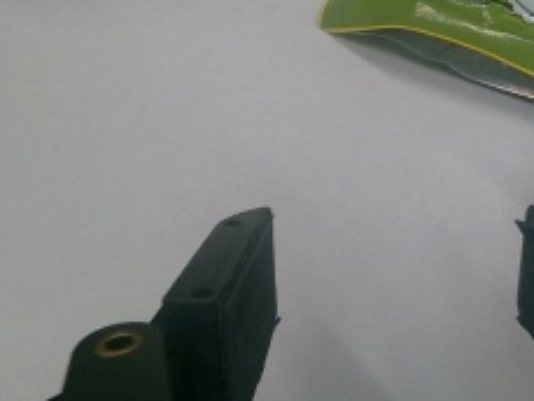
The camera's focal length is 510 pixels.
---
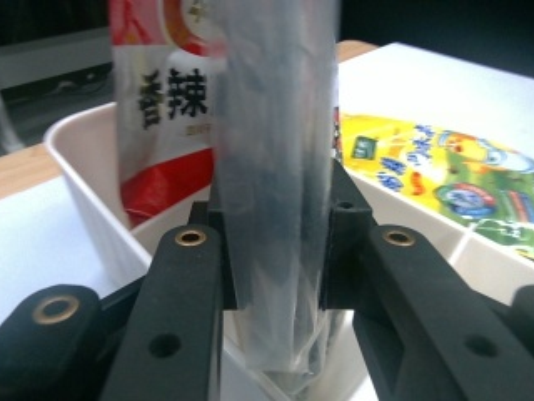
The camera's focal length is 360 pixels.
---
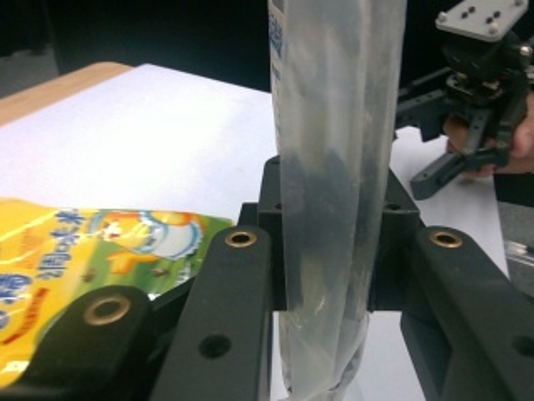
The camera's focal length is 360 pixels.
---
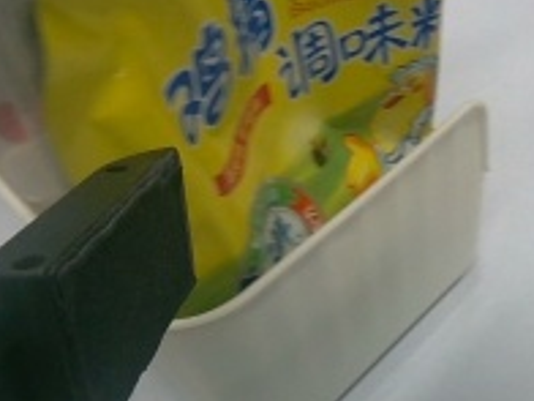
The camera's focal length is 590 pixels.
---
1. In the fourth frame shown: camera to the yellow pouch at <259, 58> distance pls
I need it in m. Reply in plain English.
0.160 meters, roughly.
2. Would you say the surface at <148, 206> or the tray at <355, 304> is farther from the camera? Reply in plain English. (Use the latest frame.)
The tray at <355, 304> is the more distant one.
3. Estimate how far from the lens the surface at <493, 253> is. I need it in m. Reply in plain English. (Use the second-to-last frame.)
Close to 0.297 meters.
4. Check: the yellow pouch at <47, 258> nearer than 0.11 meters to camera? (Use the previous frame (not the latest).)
No
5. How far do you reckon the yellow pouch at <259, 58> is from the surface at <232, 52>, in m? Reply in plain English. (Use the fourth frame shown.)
0.014 meters
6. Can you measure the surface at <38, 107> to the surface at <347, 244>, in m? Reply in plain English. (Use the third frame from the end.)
Somewhere around 2.003 meters.
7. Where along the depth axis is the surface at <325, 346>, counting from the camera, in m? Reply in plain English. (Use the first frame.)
Somewhere near 0.148 meters.
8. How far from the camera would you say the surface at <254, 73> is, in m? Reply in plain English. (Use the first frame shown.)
I'd say 0.225 meters.
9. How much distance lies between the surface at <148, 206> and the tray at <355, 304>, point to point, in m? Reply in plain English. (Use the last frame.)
Around 0.118 meters, point to point.
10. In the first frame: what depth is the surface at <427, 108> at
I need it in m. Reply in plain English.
The camera is 0.202 meters from the surface at <427, 108>.
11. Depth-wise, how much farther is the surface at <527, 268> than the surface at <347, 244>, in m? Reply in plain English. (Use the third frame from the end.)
I'd say 0.087 meters.
